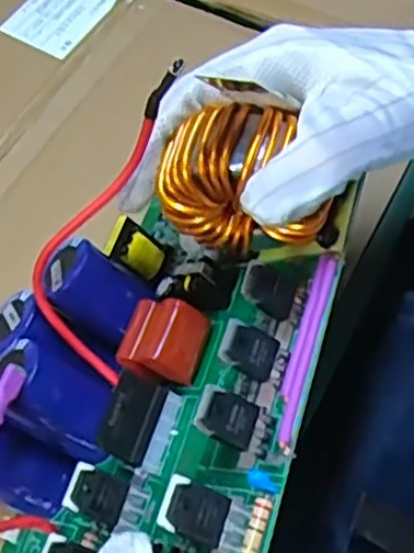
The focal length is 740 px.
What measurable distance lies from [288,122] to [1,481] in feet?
0.57

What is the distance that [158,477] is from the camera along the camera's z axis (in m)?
0.28

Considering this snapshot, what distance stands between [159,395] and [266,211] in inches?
3.65

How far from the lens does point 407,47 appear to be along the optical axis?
28.1cm

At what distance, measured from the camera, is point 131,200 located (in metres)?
0.29

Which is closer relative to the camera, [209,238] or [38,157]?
[209,238]

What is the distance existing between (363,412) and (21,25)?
33.6 cm

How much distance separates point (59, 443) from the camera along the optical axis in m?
0.30

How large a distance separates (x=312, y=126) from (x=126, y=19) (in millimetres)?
250

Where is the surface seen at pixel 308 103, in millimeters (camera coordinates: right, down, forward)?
(38, -64, 269)

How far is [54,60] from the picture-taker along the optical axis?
441 millimetres

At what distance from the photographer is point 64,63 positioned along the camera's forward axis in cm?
43.5

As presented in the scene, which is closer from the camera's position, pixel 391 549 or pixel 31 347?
pixel 31 347

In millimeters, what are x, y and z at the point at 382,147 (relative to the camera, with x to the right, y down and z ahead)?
(63, -46, 260)

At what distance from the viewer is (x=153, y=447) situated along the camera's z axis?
0.29 m

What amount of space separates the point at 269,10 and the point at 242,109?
0.701ft

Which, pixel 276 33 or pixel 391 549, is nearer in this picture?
pixel 276 33

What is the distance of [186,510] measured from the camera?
23.3 centimetres

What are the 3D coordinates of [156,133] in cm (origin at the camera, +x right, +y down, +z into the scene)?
(-1.9, -5.5, 27.8)

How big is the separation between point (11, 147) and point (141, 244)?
0.406ft

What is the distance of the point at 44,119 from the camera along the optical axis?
0.42 meters
